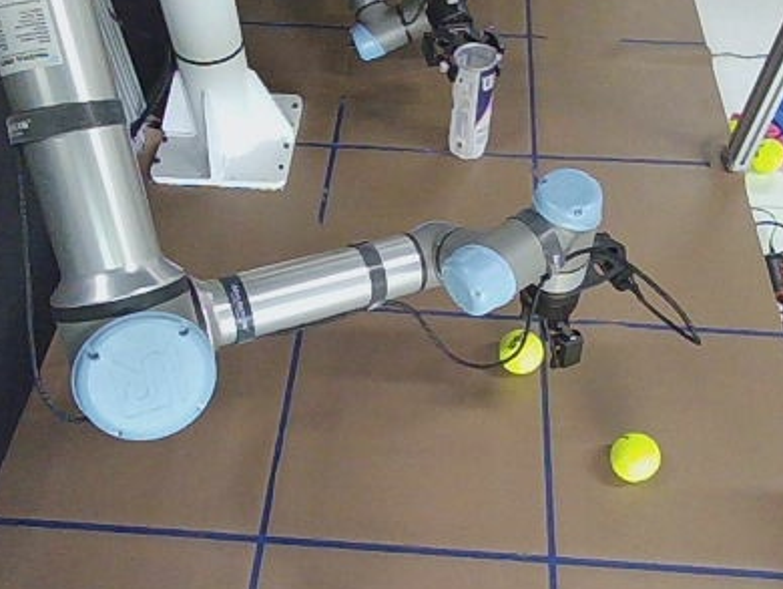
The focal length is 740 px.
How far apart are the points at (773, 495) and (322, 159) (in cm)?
97.7
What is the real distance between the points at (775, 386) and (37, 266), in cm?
104.9
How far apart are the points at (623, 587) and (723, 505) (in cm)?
19.9
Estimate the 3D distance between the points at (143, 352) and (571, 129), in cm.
113.9
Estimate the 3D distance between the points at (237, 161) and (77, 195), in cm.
86.6
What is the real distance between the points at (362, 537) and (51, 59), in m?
0.70
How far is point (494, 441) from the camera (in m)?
1.11
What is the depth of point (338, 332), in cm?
122.2
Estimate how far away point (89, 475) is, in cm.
107.4
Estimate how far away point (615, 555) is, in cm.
100.9
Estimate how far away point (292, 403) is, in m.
1.14
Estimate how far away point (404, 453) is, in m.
1.09
